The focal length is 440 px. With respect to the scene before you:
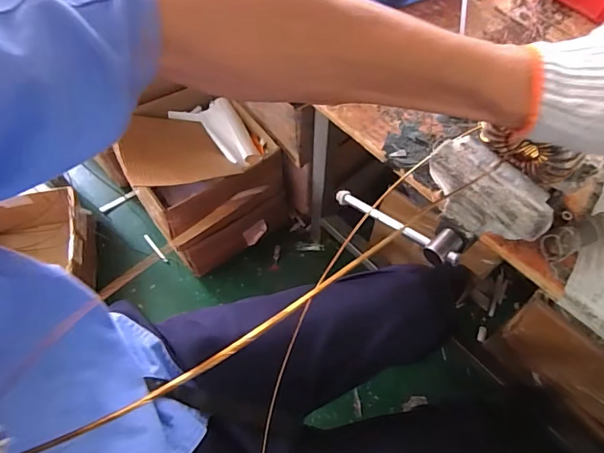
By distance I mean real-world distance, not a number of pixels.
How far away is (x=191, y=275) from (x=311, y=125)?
23.75 inches

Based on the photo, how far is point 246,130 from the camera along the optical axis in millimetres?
1129

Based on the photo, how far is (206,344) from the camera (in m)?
0.520

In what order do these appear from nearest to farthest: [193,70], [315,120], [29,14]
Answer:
[29,14]
[193,70]
[315,120]

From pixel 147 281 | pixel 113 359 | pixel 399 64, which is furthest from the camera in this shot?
pixel 147 281

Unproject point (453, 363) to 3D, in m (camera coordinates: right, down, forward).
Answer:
(0.383, 0.347, 1.102)

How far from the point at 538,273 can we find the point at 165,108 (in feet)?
3.261

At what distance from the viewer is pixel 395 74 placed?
0.262 metres

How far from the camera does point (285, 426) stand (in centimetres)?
52.4

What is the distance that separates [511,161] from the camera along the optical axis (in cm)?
35.5

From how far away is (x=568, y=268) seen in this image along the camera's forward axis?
44.4 cm

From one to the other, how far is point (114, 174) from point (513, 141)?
48.70 inches

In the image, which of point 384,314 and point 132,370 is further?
point 384,314

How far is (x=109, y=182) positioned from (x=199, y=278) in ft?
1.328

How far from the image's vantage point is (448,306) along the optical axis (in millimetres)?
557

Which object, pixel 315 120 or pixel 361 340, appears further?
pixel 315 120

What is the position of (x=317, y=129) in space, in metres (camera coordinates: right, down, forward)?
(0.034, -0.198, 0.905)

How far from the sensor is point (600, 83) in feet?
0.752

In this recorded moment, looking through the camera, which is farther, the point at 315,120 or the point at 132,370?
the point at 315,120

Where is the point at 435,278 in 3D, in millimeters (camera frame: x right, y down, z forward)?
(170, 66, 553)

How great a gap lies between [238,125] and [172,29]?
88.6cm

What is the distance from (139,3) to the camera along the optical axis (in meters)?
0.248
